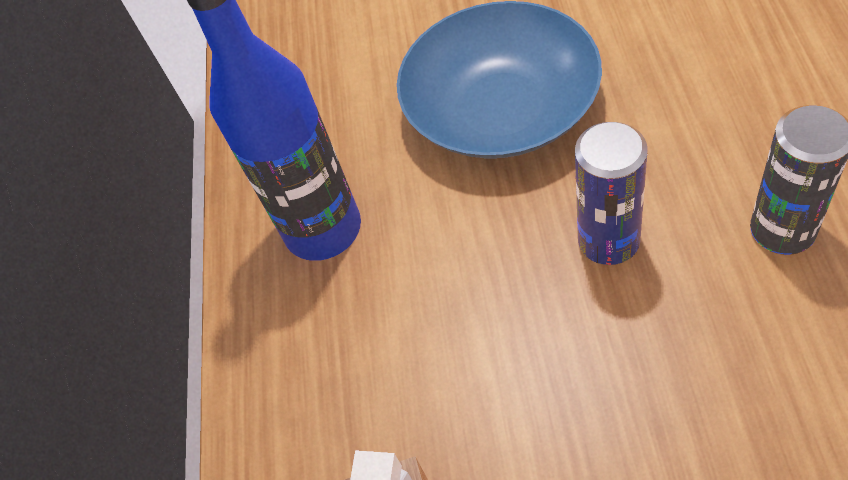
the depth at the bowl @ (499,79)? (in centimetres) 86.9
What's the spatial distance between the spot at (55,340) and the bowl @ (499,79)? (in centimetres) 62.1
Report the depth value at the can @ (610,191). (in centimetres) 64.5
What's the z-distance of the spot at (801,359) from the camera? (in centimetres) 66.9
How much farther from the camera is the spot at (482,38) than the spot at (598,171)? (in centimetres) 24.7
